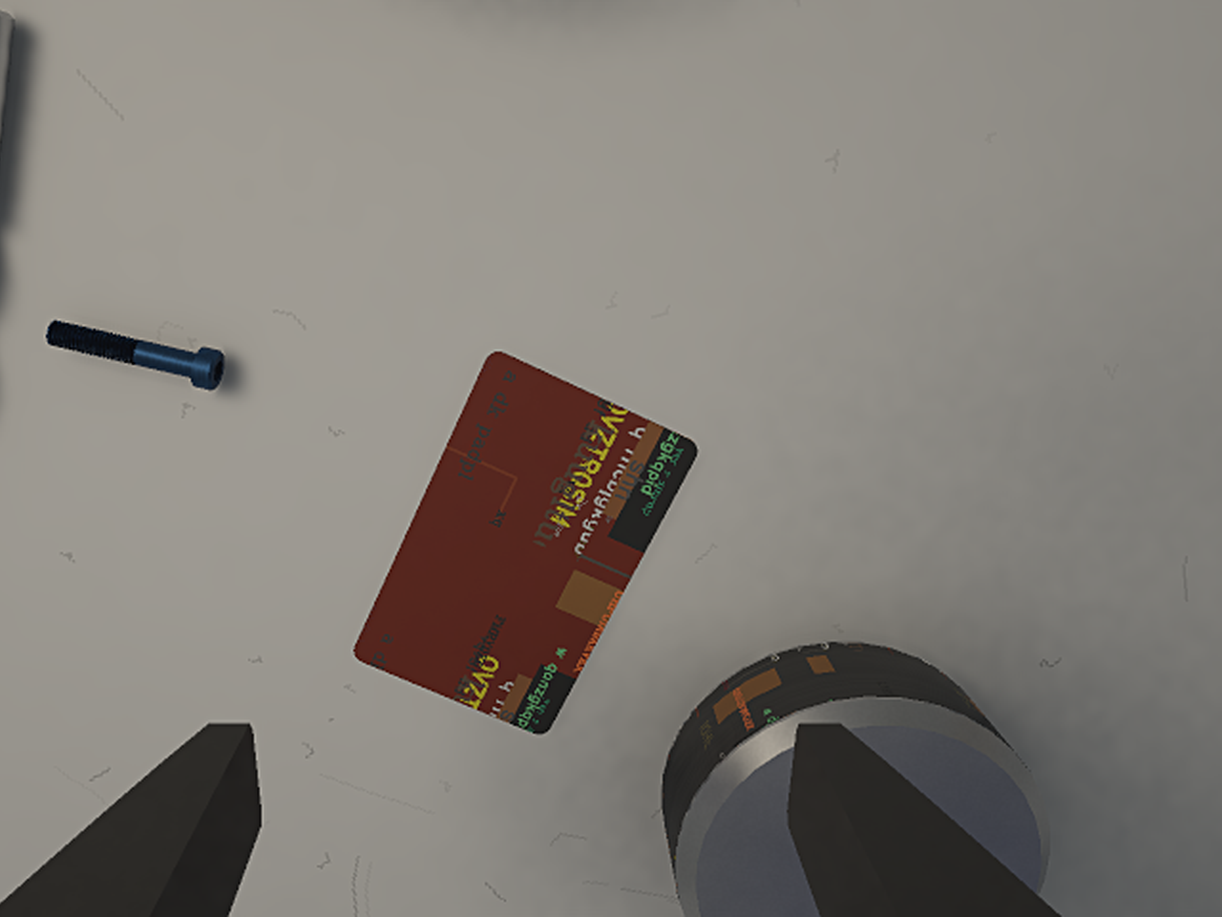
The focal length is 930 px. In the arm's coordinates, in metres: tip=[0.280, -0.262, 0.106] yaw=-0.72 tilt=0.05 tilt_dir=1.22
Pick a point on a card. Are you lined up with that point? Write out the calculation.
Card: at (522, 543)
Going straight down, the gripper lands at: (533, 539)
Offset right in the image ≈ -0.003 m
Offset up in the image ≈ -0.001 m
Image right, in the arm's axes = (cos(yaw), sin(yaw)) = (cos(-0.72), sin(-0.72)) = (0.752, -0.659)
Image up, in the arm's axes = (-sin(yaw), cos(yaw)) = (0.659, 0.752)
Move = offset right * image right + offset up * image up = -0.003 * (0.752, -0.659) + (-0.001) * (0.659, 0.752) = (-0.003, 0.001) m
Goal = tip + move = (0.280, -0.262) + (-0.003, 0.001) = (0.277, -0.261) m
Distance to move = sqrt((-0.003)^2 + 0.001^2) = 0.003 m
Lined up (within 0.02 m)? 0.003 < 0.02, so yes
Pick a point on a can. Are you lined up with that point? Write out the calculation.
Can: at (753, 767)
Going straight down, the gripper lands at: (533, 539)
Offset right in the image ≈ 0.048 m
Offset up in the image ≈ -0.040 m
Image right, in the arm's axes = (cos(yaw), sin(yaw)) = (cos(-0.72), sin(-0.72)) = (0.752, -0.659)
Image up, in the arm's axes = (-sin(yaw), cos(yaw)) = (0.659, 0.752)
Move = offset right * image right + offset up * image up = 0.048 * (0.752, -0.659) + (-0.040) * (0.659, 0.752) = (0.010, -0.062) m
Goal = tip + move = (0.280, -0.262) + (0.010, -0.062) = (0.290, -0.324) m
Distance to move = sqrt(0.010^2 + (-0.062)^2) = 0.063 m
Lined up (within 0.02 m)? 0.063 >= 0.02, so no
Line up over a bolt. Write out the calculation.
Bolt: at (140, 352)
Going straight down, the gripper lands at: (533, 539)
Offset right in the image ≈ -0.086 m
Offset up in the image ≈ 0.045 m
Image right, in the arm's axes = (cos(yaw), sin(yaw)) = (cos(-0.72), sin(-0.72)) = (0.752, -0.659)
Image up, in the arm's axes = (-sin(yaw), cos(yaw)) = (0.659, 0.752)
Move = offset right * image right + offset up * image up = -0.086 * (0.752, -0.659) + 0.045 * (0.659, 0.752) = (-0.035, 0.091) m
Goal = tip + move = (0.280, -0.262) + (-0.035, 0.091) = (0.245, -0.171) m
Distance to move = sqrt((-0.035)^2 + 0.091^2) = 0.097 m
Already lined up (within 0.02 m)? 0.097 >= 0.02, so no
